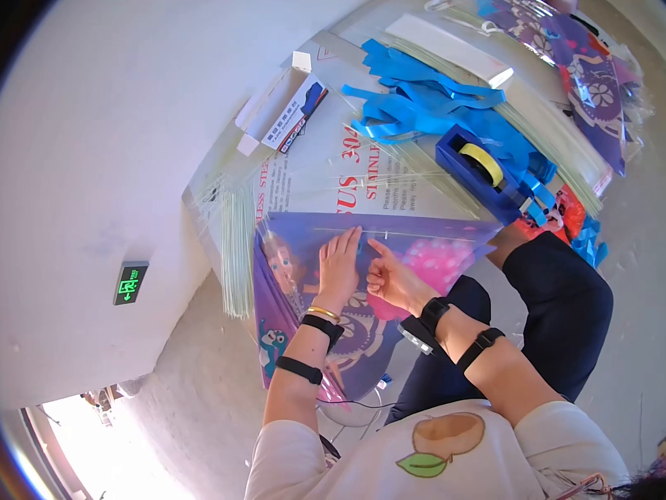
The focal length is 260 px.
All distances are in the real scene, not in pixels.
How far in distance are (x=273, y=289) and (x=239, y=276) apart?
5.25 inches

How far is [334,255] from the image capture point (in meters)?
0.521

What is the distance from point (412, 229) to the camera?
511mm

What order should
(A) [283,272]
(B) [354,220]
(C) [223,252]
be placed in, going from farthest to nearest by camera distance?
(C) [223,252] > (A) [283,272] > (B) [354,220]

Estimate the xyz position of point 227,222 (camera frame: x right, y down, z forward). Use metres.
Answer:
(-0.322, -0.084, 0.729)

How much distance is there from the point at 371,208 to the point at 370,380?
410 mm

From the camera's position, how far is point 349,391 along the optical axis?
1.881 ft

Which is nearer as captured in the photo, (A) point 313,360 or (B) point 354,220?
(A) point 313,360

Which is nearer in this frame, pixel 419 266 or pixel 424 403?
pixel 424 403

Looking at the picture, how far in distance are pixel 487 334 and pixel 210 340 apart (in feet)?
5.472

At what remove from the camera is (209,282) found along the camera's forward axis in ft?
4.717

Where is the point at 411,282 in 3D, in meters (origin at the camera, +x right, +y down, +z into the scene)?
(0.138, 0.057, 0.434)

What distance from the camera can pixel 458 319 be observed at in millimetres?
355

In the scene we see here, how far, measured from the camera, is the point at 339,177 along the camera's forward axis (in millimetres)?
583

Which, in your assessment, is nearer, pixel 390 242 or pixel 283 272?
pixel 390 242

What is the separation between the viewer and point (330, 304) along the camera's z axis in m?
0.473

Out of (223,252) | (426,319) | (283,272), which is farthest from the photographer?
(223,252)

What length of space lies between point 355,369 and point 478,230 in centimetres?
42.4

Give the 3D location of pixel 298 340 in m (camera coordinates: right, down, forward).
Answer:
(-0.061, 0.153, 0.418)

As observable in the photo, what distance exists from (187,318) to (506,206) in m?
1.901

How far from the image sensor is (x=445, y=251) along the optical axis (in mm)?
480

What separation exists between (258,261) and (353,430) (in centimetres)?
103.5

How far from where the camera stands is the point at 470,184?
41.6 centimetres
